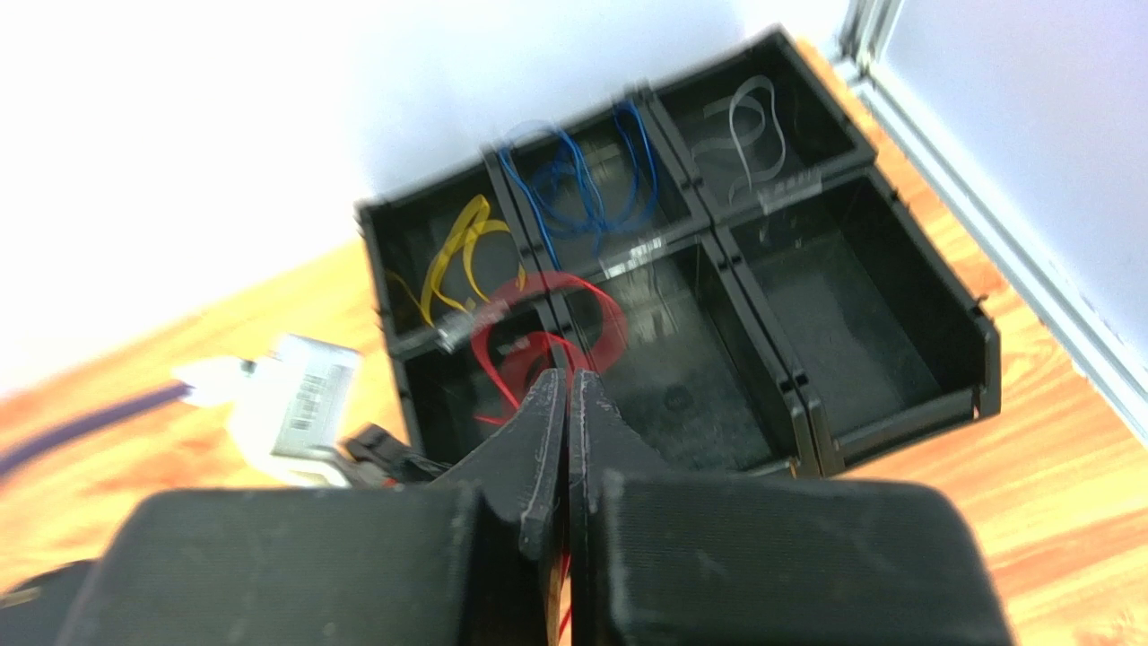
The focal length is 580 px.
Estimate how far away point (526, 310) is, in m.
0.403
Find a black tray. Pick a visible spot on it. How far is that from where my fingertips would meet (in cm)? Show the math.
Where the fingertips would meet: at (564, 387), depth ≈ 14.9 cm
Black tray: at (879, 328), depth ≈ 42.4 cm
Forward = object depth - fingertip depth = 42.4 - 14.9 = 27.5 cm
Right of the fingertips ≈ 23.1 cm
Down from the fingertips ≈ -1.1 cm
Distance = sqrt(forward^2 + right^2 + down^2) = sqrt(27.5^2 + 23.1^2 + (-1.1)^2) = 35.9 cm
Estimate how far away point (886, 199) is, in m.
0.379
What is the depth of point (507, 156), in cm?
45.0
